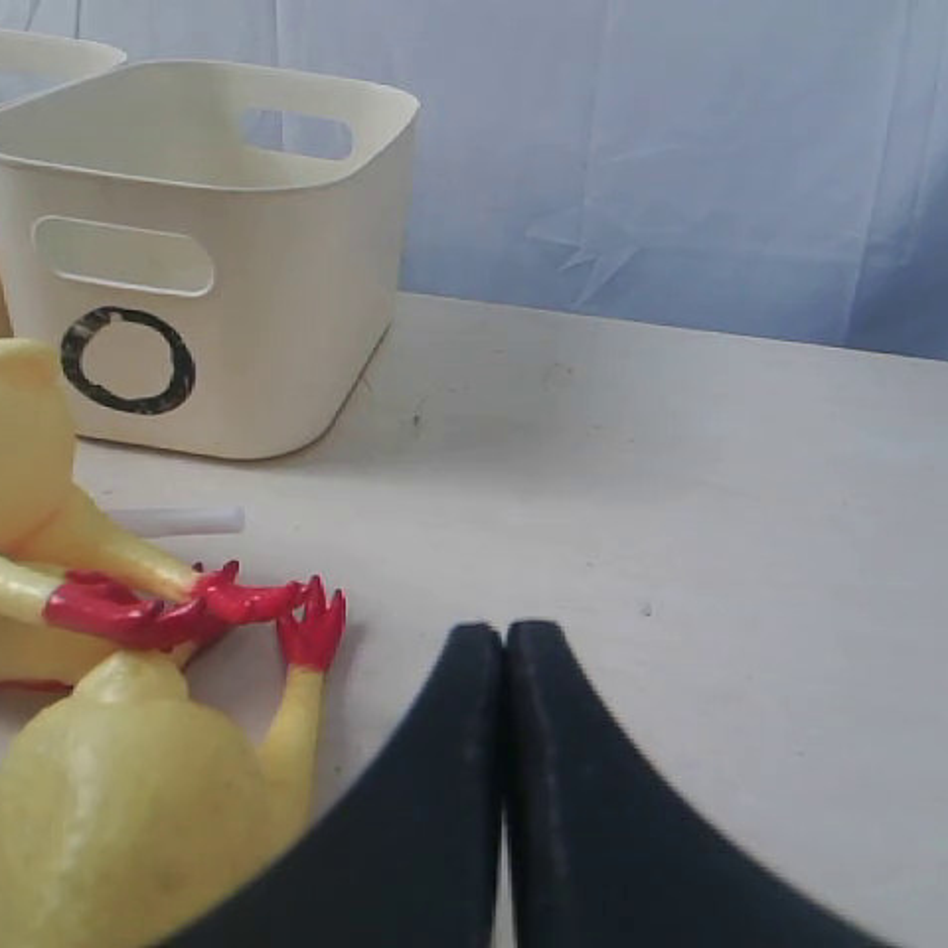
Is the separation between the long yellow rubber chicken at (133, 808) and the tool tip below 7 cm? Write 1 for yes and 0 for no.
0
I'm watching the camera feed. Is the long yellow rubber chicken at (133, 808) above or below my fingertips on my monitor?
below
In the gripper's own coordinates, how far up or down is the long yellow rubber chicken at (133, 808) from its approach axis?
down: 9.1 cm
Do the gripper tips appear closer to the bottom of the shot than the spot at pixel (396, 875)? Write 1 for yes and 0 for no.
0
